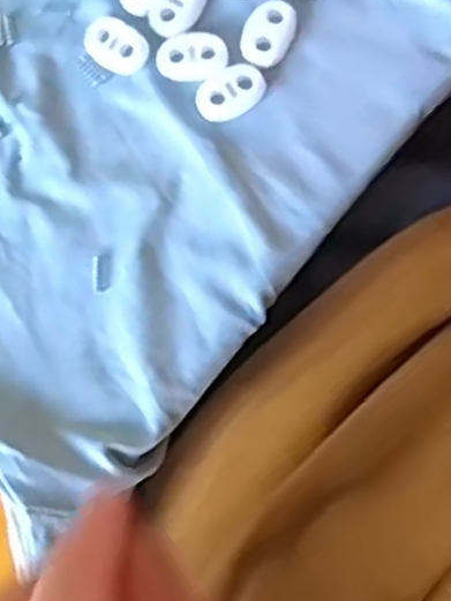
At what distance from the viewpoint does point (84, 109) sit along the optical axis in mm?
282

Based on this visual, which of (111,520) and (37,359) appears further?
(37,359)

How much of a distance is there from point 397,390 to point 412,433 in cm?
1.4

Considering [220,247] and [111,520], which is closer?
[111,520]

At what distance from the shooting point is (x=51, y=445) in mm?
264

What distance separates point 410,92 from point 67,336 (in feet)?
0.433

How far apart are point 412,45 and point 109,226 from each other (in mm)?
113

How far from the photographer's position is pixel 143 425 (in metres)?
0.268

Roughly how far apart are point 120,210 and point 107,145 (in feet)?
0.074

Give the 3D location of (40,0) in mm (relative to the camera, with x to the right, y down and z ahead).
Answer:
(-62, -101, 289)

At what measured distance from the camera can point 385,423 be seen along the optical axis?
0.242 meters

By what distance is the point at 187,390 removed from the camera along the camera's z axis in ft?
0.880

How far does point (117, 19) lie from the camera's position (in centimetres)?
28.0

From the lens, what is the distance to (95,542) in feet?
0.603

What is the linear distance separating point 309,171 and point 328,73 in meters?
0.033

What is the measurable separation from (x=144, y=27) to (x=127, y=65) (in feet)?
0.051

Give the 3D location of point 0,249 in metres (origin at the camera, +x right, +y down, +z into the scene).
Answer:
(-0.072, -0.016, 0.278)

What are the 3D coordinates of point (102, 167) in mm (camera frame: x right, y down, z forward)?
(-40, -43, 280)

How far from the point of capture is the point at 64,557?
180 mm

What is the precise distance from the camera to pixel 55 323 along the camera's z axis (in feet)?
0.898

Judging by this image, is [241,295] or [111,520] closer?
[111,520]
